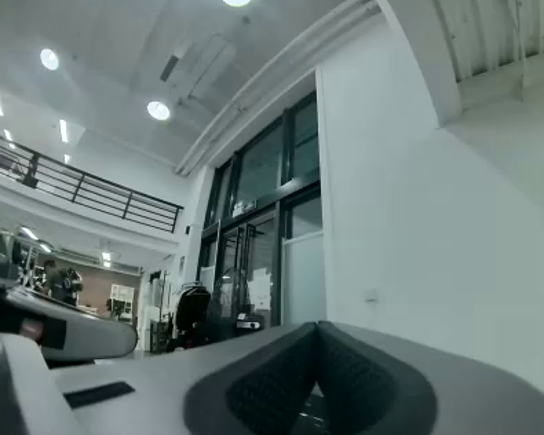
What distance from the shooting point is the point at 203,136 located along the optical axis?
480.7 cm

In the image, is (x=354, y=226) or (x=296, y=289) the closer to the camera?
(x=354, y=226)

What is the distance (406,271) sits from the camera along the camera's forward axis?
1.099m

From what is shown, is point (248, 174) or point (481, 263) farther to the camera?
point (248, 174)

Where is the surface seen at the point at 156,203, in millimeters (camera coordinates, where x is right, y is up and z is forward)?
(-3095, 385, 5418)

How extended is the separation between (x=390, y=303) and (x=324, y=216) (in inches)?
35.88

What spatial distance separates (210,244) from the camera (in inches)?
177.95

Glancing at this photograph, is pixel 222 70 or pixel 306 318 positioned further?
pixel 222 70

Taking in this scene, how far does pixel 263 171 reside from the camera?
12.153 ft

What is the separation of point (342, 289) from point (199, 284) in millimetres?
3082

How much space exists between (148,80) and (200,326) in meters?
4.931

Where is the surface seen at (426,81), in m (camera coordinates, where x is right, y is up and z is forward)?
(0.872, 0.838, 0.886)

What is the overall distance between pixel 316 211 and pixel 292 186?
463 mm

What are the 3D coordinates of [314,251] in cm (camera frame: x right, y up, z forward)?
(45.4, -36.7, 218.7)

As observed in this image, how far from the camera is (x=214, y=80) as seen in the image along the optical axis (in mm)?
3952

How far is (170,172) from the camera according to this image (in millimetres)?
5915

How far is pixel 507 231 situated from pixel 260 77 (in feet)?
13.366

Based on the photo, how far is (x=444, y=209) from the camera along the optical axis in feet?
3.307

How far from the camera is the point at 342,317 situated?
1.367 m

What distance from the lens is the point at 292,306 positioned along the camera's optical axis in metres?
2.201

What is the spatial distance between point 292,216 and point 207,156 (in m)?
3.592

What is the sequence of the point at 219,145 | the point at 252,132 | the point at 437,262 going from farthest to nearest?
the point at 219,145, the point at 252,132, the point at 437,262

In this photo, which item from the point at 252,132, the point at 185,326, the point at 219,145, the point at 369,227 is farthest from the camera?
the point at 219,145
